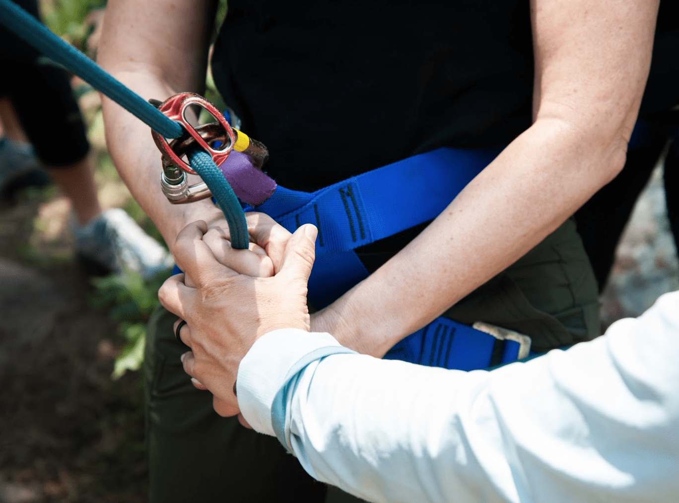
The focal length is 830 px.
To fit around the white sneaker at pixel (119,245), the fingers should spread 118 mm.
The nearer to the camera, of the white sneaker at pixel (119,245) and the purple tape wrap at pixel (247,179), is the purple tape wrap.
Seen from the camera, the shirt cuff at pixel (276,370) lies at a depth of 672 mm.
